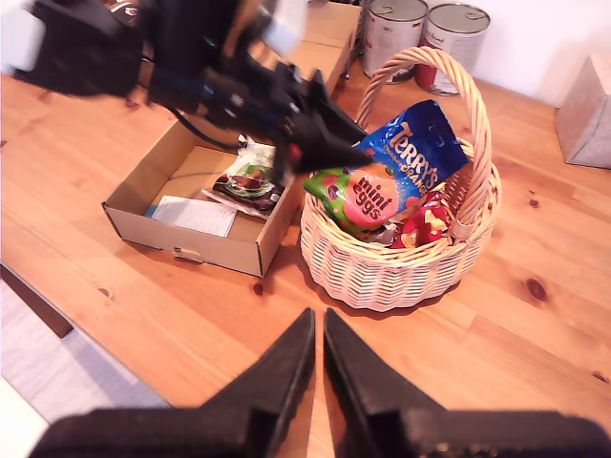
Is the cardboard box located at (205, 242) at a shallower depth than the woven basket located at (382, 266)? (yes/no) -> no
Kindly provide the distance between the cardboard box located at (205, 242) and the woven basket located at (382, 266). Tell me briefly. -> Around 20.8 cm.
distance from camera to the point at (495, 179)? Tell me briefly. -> Roughly 46.1 cm from the viewpoint.
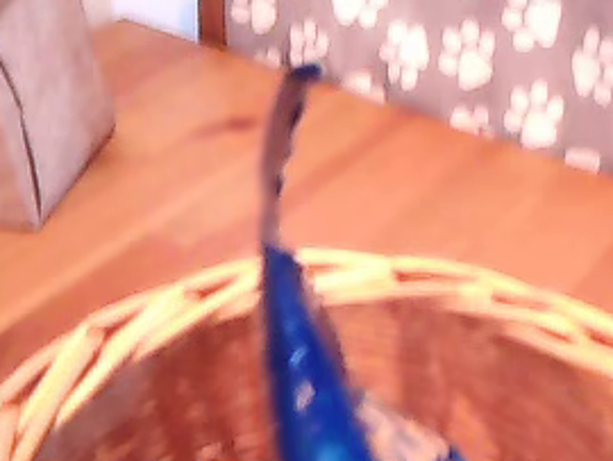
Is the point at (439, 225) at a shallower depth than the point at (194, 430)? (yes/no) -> no
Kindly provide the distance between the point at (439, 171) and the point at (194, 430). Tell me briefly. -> Around 27.3 cm.
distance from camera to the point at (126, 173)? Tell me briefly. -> Roughly 52.8 cm from the viewpoint.
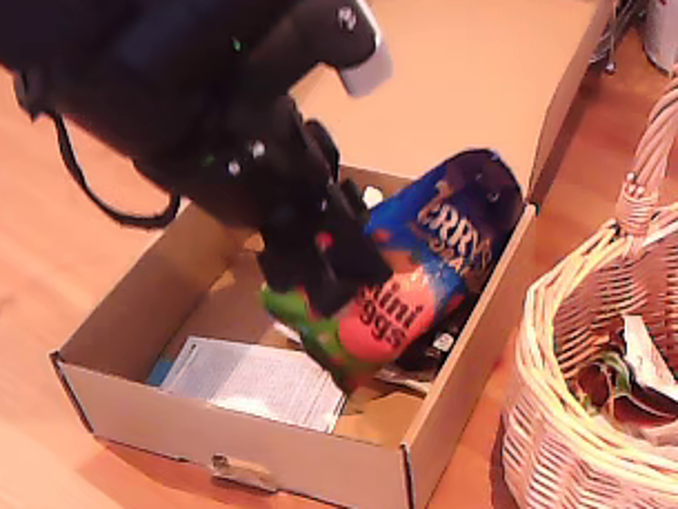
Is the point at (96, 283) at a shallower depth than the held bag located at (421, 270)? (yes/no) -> no
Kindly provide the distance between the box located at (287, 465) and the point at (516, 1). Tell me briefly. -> Around 39.5 cm.
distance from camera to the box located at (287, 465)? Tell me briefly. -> Roughly 51.3 cm from the viewpoint.
